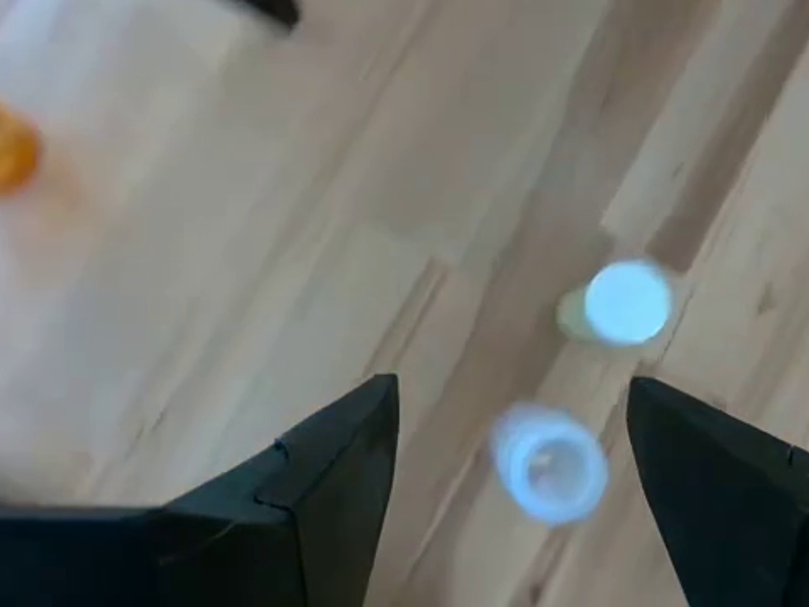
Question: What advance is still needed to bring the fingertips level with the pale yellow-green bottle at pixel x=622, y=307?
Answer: 79 mm

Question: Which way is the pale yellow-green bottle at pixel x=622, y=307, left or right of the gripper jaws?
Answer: right

